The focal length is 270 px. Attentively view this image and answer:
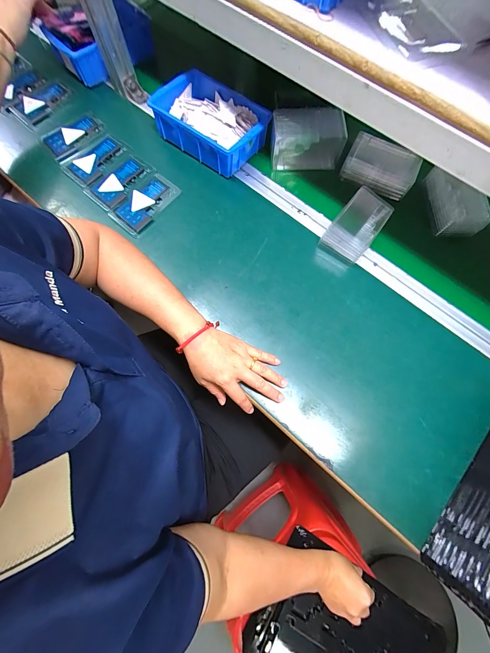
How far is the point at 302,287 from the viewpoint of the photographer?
18.27 inches

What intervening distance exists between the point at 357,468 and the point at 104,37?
855mm

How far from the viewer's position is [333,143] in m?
0.485

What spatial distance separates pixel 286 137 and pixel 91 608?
0.620 metres

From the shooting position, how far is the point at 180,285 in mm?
466

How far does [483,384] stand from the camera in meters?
0.425

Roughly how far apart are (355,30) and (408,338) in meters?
0.402

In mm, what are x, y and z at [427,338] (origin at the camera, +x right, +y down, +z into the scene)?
(294, 19, 441)

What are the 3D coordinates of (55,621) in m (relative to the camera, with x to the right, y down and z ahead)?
(-0.095, 0.147, 0.137)

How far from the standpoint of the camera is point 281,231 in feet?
1.604

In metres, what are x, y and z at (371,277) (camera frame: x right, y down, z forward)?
(0.218, -0.085, 0.473)

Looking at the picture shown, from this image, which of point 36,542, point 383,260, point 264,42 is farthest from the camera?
point 383,260

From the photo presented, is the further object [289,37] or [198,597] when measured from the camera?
[289,37]

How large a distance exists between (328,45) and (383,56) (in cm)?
6.3

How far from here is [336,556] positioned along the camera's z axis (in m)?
0.457

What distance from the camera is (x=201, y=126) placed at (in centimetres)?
52.5

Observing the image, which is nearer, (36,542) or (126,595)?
(36,542)

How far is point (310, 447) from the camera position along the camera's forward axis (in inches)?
15.56

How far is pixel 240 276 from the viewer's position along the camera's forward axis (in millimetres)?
471

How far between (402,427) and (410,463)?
4.7cm

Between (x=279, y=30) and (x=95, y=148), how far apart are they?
388 mm

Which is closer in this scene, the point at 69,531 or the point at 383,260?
the point at 69,531

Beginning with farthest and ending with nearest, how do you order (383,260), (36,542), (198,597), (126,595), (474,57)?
1. (383,260)
2. (474,57)
3. (198,597)
4. (126,595)
5. (36,542)
